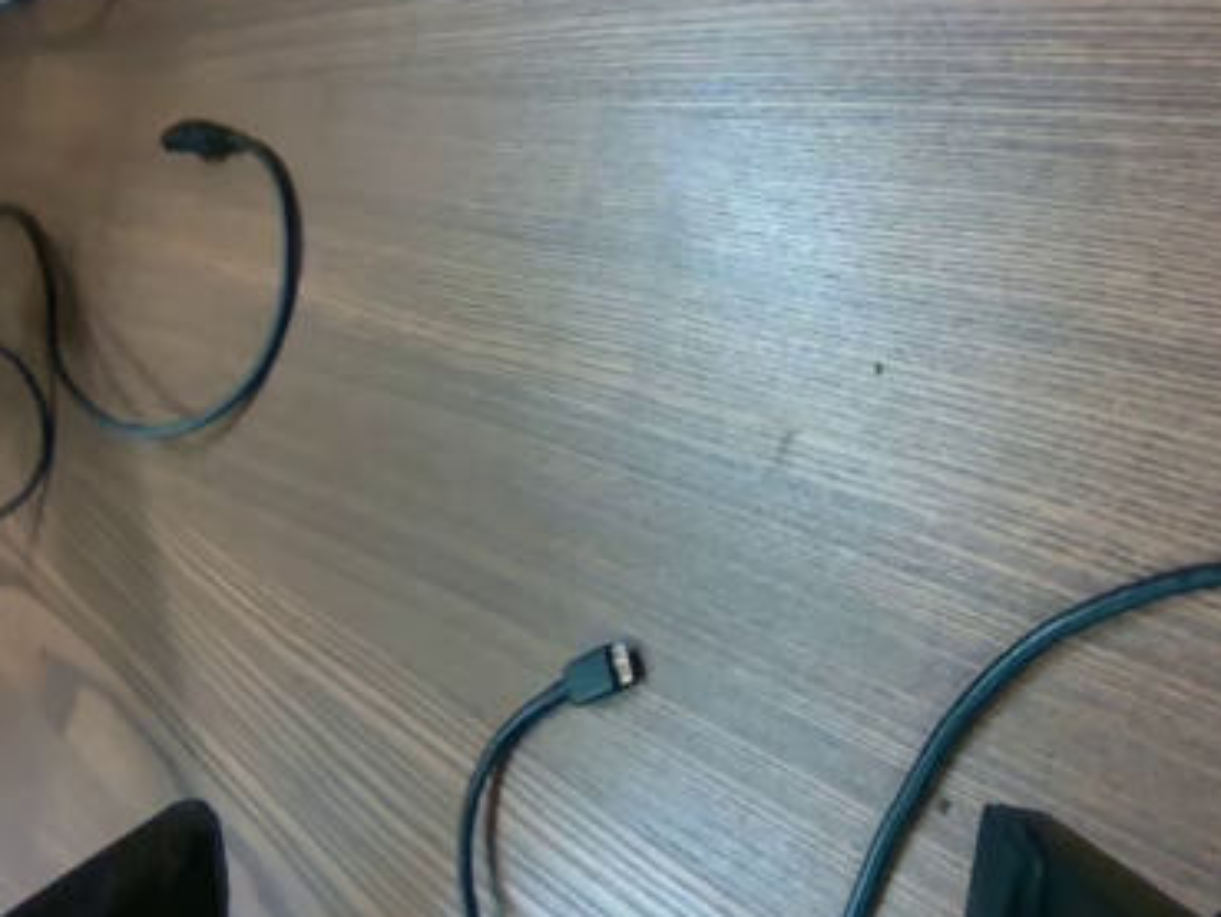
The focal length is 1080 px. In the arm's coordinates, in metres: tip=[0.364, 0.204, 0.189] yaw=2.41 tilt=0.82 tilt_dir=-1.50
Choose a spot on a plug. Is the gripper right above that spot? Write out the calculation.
Plug: pixel (603, 670)
Spot straight below the gripper: (1133, 686)
Offset right in the image ≈ -0.155 m
Offset up in the image ≈ -0.005 m
Image right, in the arm's axes = (cos(yaw), sin(yaw)) = (cos(2.41), sin(2.41)) = (-0.744, 0.668)
Image up, in the arm's axes = (-sin(yaw), cos(yaw)) = (-0.668, -0.744)
Move = offset right × image right + offset up × image up = -0.155 × (-0.744, 0.668) + (-0.005) × (-0.668, -0.744) = (0.119, -0.100) m
Goal = tip + move = (0.364, 0.204) + (0.119, -0.100) = (0.483, 0.104) m
Length of the move = √(0.119² + (-0.100)²) = 0.155 m
Lined up (within 0.02 m)? 0.155 ≥ 0.02, so no
